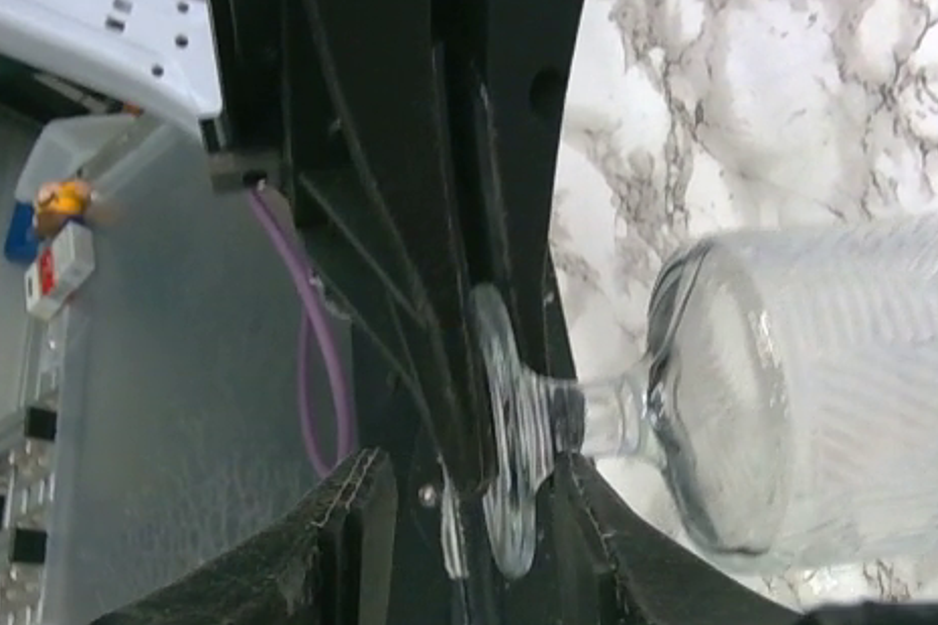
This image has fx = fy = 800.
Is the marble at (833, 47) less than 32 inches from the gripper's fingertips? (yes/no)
yes
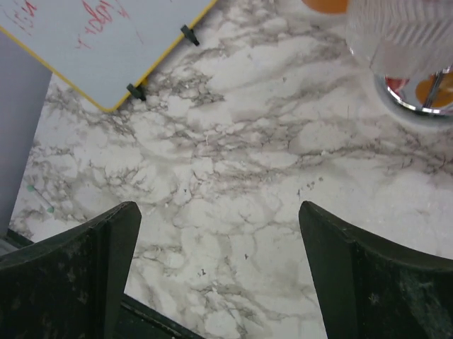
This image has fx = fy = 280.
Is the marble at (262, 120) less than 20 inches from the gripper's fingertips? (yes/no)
yes
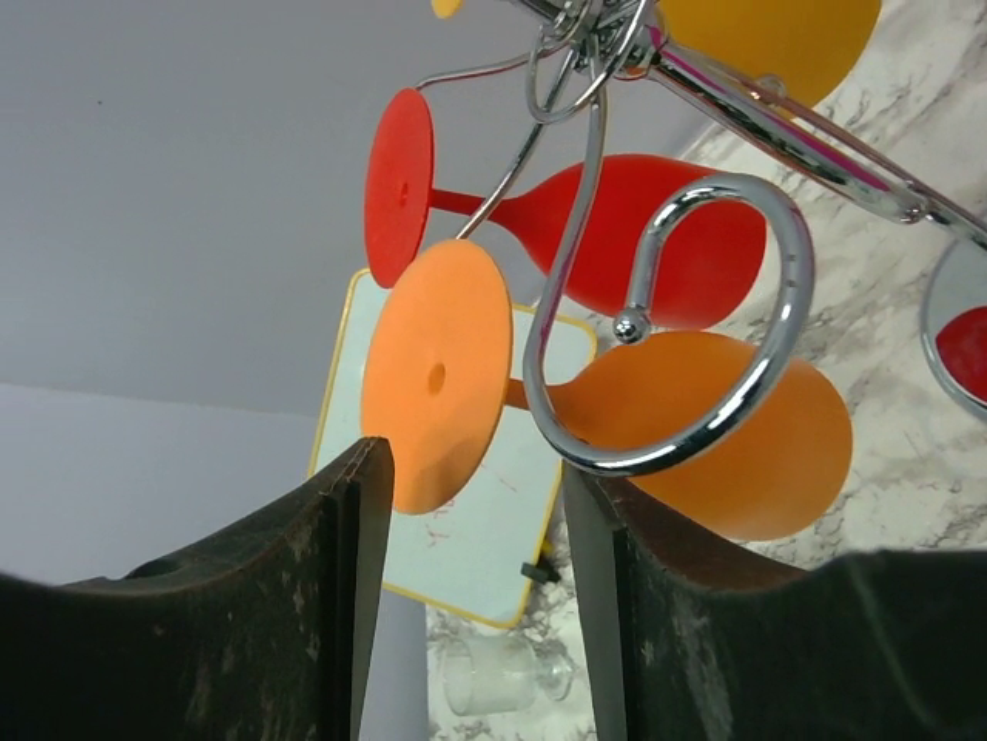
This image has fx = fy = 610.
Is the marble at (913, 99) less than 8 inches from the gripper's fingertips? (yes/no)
no
